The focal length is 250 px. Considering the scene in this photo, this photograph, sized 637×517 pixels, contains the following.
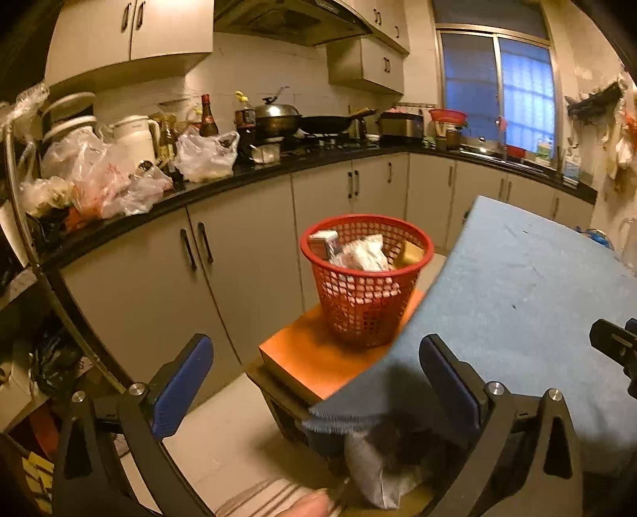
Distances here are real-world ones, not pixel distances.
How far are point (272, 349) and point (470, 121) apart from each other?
7.631 ft

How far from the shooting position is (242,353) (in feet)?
3.003

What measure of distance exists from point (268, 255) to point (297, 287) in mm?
253

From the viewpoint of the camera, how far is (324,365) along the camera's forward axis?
389 mm

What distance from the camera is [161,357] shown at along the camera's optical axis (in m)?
0.624

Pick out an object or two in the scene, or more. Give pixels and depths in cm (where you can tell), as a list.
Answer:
- red plastic mesh basket (366,310)
- small white carton (323,242): 37.8 cm
- grey-white sack (378,473)
- pale tiled floor (222,429): 73.7 cm
- yellow block (412,251): 35.2 cm

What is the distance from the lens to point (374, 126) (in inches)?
72.25

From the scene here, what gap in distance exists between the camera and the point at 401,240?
43.3 centimetres

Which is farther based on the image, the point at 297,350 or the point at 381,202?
the point at 381,202

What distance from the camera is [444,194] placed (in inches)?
59.30

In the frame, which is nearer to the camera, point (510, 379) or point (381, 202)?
point (510, 379)

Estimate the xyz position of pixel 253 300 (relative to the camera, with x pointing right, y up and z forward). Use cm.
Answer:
(-23.3, -13.2, 87.8)

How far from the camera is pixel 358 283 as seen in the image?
1.043 ft

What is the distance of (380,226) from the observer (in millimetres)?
456

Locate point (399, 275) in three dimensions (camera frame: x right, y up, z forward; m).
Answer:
(0.103, -0.014, 0.294)

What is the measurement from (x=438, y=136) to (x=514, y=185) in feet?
2.063

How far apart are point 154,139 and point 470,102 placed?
233.2 centimetres

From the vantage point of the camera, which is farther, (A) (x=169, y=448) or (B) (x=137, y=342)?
(A) (x=169, y=448)
